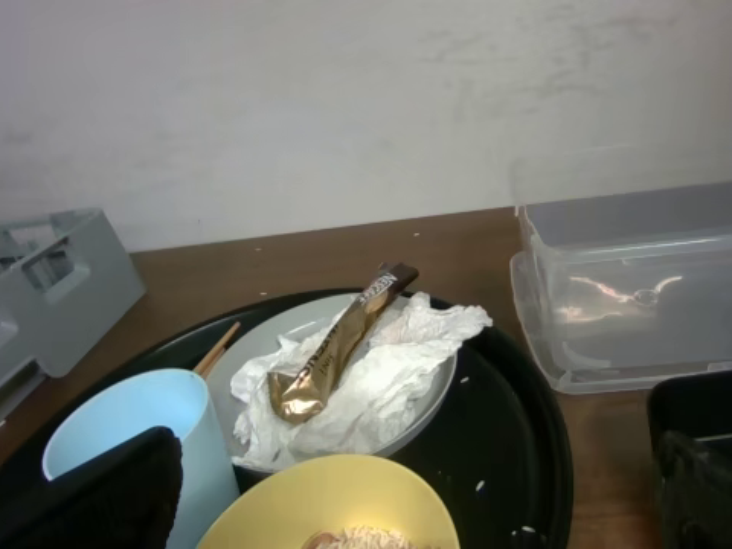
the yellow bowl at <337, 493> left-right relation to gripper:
left
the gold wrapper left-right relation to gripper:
left
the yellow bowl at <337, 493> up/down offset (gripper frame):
down: 133mm
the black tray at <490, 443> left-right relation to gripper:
right
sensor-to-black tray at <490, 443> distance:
299mm
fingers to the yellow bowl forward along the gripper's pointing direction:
108mm
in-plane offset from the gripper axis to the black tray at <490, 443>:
right: 45mm, then down: 147mm
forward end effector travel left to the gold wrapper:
180mm
